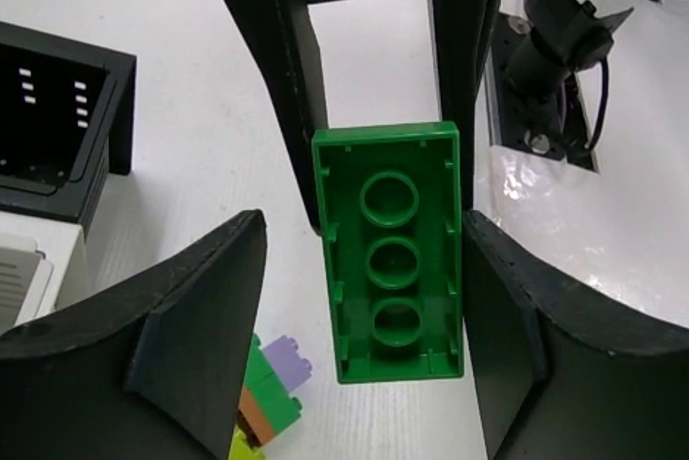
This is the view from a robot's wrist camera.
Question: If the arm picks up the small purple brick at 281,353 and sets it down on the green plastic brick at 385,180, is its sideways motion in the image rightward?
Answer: Yes.

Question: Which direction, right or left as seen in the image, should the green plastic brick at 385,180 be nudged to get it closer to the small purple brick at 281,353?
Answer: Left.

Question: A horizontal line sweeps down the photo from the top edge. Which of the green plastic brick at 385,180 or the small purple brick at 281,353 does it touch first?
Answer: The green plastic brick.

